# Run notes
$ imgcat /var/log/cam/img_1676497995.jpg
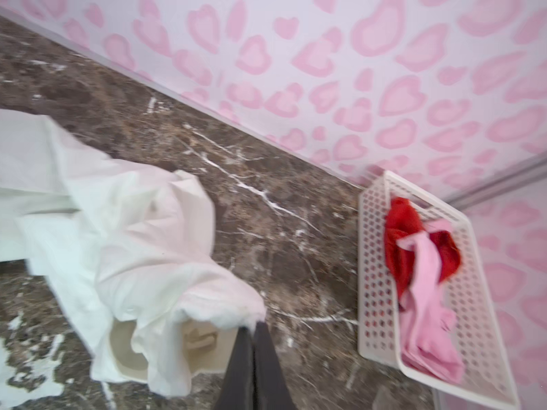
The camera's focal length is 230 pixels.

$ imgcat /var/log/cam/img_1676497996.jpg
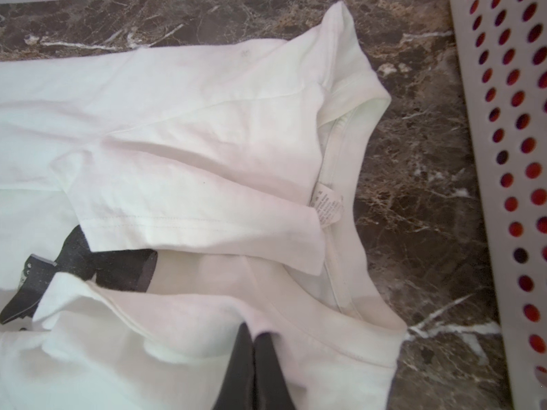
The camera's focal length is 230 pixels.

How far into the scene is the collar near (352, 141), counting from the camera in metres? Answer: 0.184
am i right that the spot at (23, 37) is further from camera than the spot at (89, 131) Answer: yes
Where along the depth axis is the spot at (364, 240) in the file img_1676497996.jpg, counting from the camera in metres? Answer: 0.174
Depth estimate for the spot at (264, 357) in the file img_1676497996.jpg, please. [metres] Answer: 0.073
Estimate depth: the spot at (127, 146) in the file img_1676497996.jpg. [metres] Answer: 0.162
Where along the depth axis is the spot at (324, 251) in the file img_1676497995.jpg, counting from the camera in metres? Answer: 0.452
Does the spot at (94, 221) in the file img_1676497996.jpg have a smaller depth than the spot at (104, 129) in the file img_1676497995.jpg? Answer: yes
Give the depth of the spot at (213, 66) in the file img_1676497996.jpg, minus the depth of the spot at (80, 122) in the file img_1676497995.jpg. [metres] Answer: -0.146
